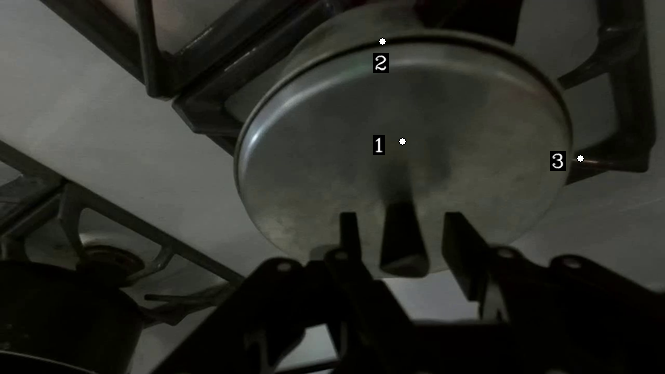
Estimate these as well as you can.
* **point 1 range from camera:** 149 mm
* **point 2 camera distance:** 132 mm
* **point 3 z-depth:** 283 mm
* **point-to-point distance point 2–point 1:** 38 mm
